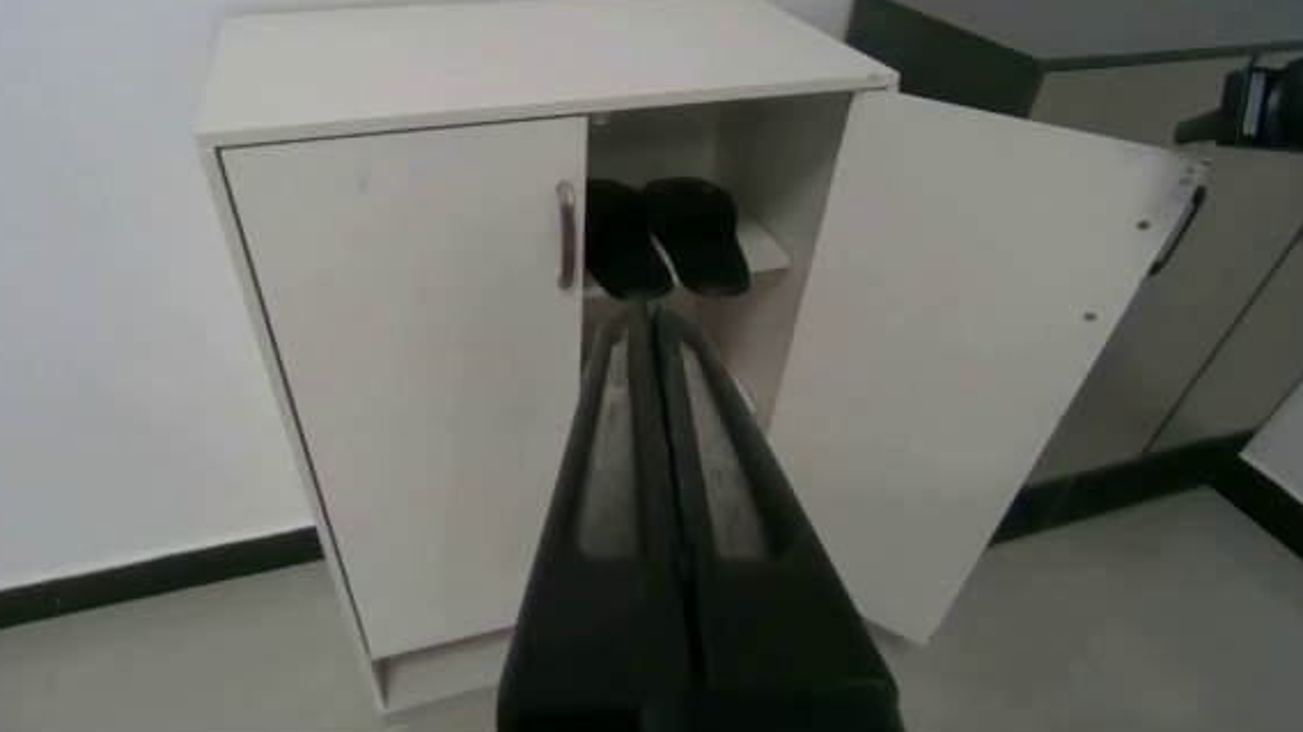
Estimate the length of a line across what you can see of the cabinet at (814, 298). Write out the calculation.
Actual span ≈ 69.5 cm
Edge pixels: (268, 370), (1157, 253)
Span in pixels = sqrt((1157 - 268)^2 + (370 - 253)^2) = 897 px
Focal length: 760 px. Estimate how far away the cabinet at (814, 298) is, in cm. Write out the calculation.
Distance from the camera = focal length * actual span / span in pixels = 760 * 69.5 / 897 = 58.9 cm
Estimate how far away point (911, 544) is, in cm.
86.7
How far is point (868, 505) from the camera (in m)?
0.866
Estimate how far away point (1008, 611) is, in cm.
123.3
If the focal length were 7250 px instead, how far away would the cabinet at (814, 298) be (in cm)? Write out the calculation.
Distance from the camera = focal length * actual span / span in pixels = 7250 * 69.5 / 897 = 561.7 cm
